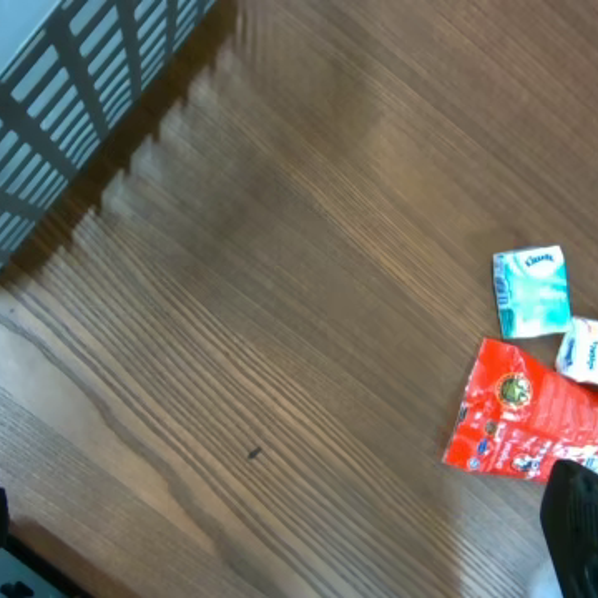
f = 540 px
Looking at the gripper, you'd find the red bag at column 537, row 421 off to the right in this shot.
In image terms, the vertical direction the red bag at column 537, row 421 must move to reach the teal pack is up.
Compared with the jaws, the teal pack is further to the right in the image.
